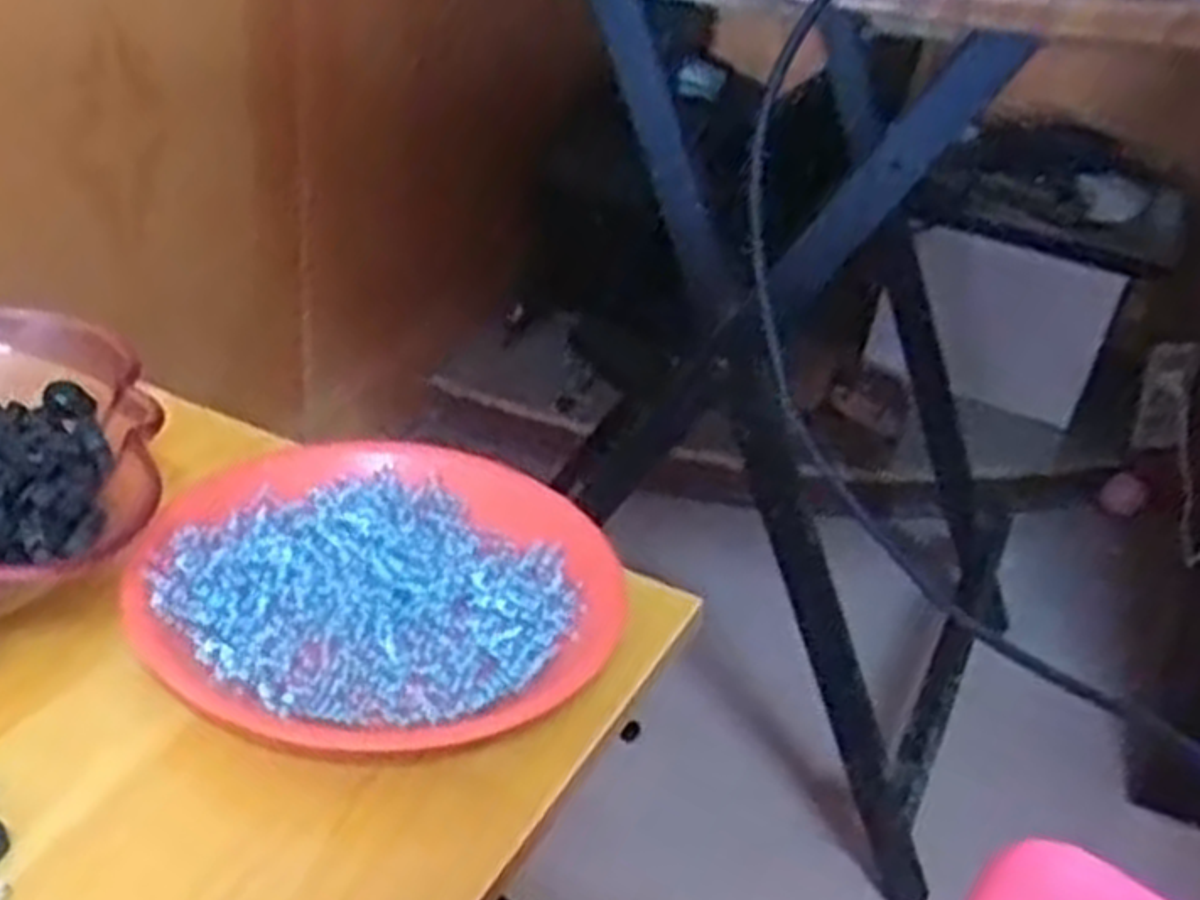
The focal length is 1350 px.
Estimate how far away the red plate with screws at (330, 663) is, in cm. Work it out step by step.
Edges: (121, 596), (625, 596)
True span ≈ 20.7 cm
Span in pixels = 625 - 121 = 504 px
Distance = focal length · true span / span in pixels = 1350 · 20.7 / 504 = 55.4 cm
